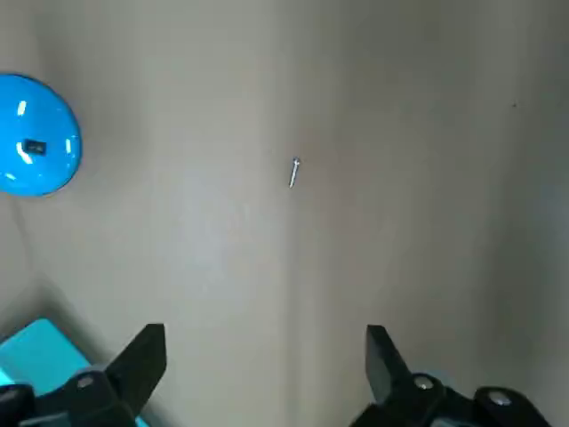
Input: In this picture, how far from the camera is the point at (x=323, y=169)? In cm, please. Reply in plain English.
Output: I'd estimate 42.9 cm.
Input: How far is the screw @ (x=294, y=173) from where the picture was taken? In cm, please. Reply in plain English.
Output: 42.8 cm or so.
Input: I'd like the distance from the camera to the point at (x=550, y=56). In cm, please. Reply in plain English.
Output: 39.7 cm or so.
Input: Tell me how far it is between the point at (x=276, y=280) and the point at (x=261, y=257). In cm, please. Reply in plain English.
Output: Roughly 3.9 cm.
Input: Distance of the point at (x=303, y=377) from the lens? In cm, please. Reply in plain English.
Output: Somewhere near 50.9 cm.
